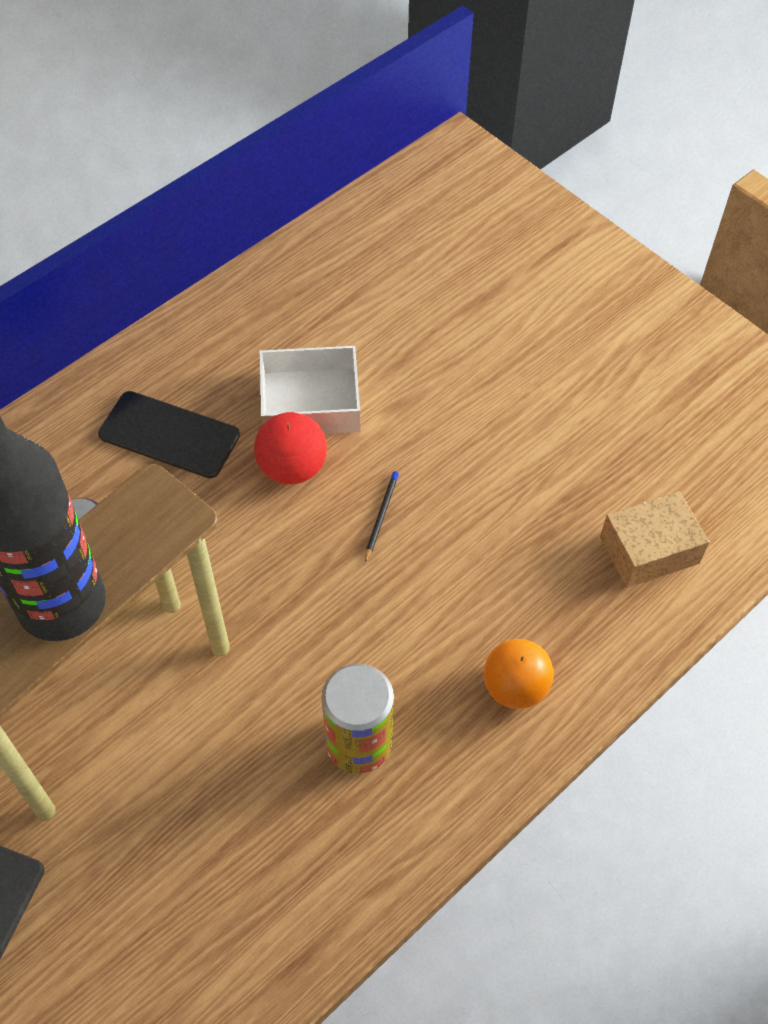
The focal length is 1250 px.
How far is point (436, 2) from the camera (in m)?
2.533
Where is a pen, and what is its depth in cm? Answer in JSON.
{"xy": [381, 514], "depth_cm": 138.0}
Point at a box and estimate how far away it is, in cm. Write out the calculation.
Pixel: (653, 539)
Opposite edges: (609, 554), (698, 524)
Span in pixels = √((698 - 609)² + (554 - 524)²) = 94 px
True span ≈ 9.8 cm
Depth = focal length × true span / span in pixels = 1250 × 9.8 / 94 = 130.3 cm
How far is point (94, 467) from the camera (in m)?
1.420
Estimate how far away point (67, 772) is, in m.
1.232
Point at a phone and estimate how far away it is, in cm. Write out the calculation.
Pixel: (169, 434)
Opposite edges: (110, 413), (228, 454)
Span in pixels = √((228 - 110)² + (454 - 413)²) = 125 px
True span ≈ 15.1 cm
Depth = focal length × true span / span in pixels = 1250 × 15.1 / 125 = 151.0 cm
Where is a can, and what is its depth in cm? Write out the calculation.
Pixel: (358, 717)
Opposite edges: (324, 721), (392, 715)
Span in pixels = √((392 - 324)² + (721 - 715)²) = 68 px
True span ≈ 6.2 cm
Depth = focal length × true span / span in pixels = 1250 × 6.2 / 68 = 114.0 cm
